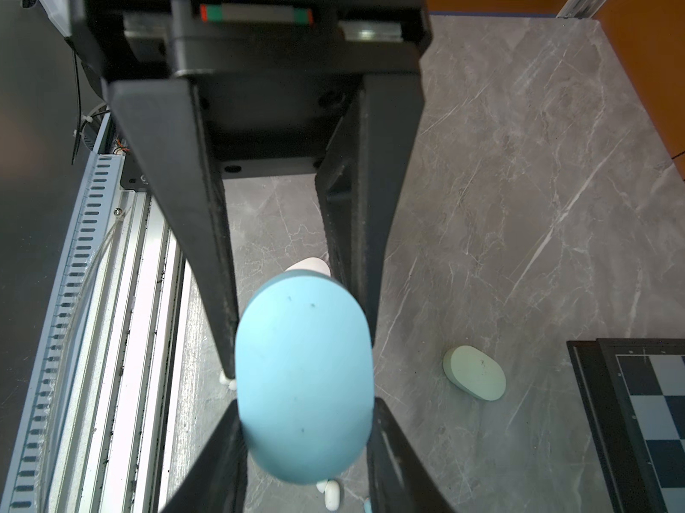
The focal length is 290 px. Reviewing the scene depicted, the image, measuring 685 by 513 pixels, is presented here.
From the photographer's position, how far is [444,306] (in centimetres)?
36.5

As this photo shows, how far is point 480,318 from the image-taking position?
36.7 cm

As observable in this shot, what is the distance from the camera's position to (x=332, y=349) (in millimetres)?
81

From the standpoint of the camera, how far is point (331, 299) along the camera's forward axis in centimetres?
8.2

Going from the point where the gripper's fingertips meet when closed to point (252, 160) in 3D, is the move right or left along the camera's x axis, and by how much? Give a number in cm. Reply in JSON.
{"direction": "left", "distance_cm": 2.5}

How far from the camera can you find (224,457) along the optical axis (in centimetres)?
6.9

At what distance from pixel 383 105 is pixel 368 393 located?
0.076 m

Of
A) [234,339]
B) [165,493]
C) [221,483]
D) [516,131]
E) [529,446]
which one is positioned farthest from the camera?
[516,131]

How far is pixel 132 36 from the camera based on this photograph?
0.068 meters

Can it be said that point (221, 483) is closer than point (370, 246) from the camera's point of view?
Yes

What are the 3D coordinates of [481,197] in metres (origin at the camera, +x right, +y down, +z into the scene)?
(0.189, -0.077, 0.423)

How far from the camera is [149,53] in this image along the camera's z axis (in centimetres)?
7.3

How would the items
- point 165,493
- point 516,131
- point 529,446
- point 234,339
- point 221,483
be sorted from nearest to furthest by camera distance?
point 221,483 → point 234,339 → point 165,493 → point 529,446 → point 516,131

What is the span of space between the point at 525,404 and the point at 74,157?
62.3cm

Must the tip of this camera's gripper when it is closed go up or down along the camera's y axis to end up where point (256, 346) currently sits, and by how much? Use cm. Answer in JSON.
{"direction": "up", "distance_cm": 2.5}

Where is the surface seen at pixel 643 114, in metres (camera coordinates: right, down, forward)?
(0.483, -0.216, 0.523)

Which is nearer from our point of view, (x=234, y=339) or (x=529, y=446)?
(x=234, y=339)

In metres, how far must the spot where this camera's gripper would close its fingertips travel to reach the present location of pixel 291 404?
0.020

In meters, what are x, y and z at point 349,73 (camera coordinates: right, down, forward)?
(0.002, -0.047, 0.078)

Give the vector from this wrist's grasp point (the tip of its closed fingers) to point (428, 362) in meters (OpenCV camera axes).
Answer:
(0.107, 0.064, 0.246)

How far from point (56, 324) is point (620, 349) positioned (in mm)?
606

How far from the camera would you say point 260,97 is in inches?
3.18

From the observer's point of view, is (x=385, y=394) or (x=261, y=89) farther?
(x=385, y=394)

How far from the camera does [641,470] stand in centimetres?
30.6

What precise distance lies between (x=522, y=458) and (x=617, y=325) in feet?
0.650

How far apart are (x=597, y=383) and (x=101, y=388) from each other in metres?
0.523

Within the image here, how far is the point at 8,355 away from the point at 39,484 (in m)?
0.127
